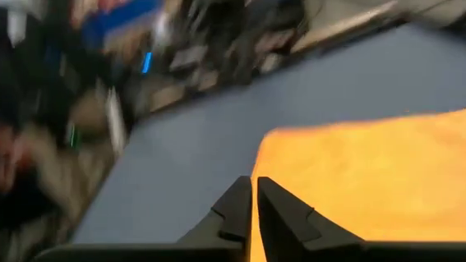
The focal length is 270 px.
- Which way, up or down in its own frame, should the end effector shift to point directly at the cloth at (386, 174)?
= down
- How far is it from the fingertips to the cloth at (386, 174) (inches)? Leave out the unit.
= 10.4
